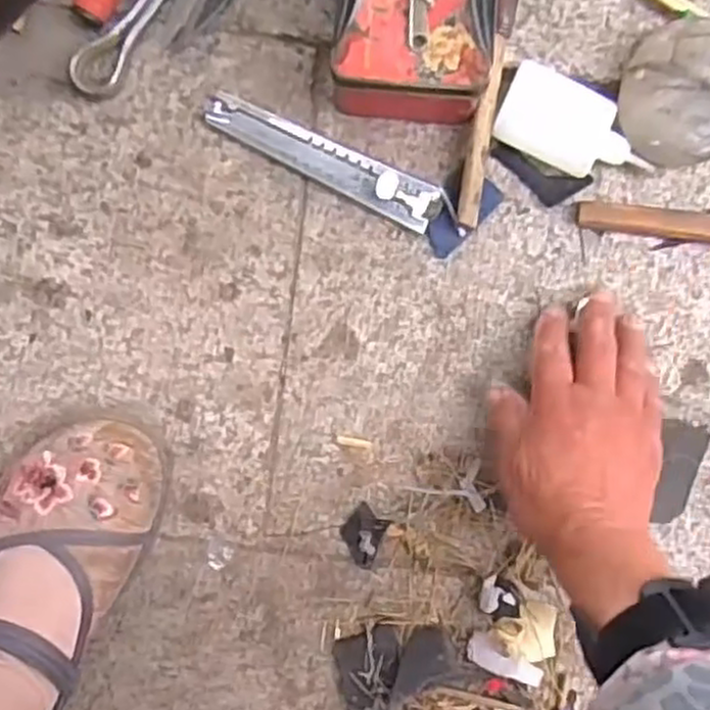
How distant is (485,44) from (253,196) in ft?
0.51

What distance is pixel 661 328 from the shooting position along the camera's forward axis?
466 mm

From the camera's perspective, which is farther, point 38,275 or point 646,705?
point 38,275

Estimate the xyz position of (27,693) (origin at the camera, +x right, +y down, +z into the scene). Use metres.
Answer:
(-0.166, 0.171, 0.381)

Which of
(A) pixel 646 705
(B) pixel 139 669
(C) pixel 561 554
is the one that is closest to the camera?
(A) pixel 646 705

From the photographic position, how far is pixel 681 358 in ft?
1.53

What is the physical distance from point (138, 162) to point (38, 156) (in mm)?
58

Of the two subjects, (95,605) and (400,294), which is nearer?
(95,605)

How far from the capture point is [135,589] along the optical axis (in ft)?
1.51

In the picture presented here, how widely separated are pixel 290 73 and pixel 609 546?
0.32m

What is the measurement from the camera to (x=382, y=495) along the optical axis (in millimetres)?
462

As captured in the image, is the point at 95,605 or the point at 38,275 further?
the point at 38,275

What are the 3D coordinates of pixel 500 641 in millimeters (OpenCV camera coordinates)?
(88, 173, 449)

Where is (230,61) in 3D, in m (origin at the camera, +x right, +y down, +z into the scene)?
(-0.072, -0.171, 0.469)

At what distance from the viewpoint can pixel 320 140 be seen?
463mm

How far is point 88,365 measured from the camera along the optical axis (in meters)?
0.47

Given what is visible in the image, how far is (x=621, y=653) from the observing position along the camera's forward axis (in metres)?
0.31

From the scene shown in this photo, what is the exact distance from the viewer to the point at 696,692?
27.1 cm

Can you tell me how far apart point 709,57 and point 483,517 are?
292 mm

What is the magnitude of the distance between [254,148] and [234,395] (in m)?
0.14

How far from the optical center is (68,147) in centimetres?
46.9

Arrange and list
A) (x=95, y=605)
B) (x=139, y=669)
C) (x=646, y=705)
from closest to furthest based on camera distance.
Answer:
1. (x=646, y=705)
2. (x=95, y=605)
3. (x=139, y=669)

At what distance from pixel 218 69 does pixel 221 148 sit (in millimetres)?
46
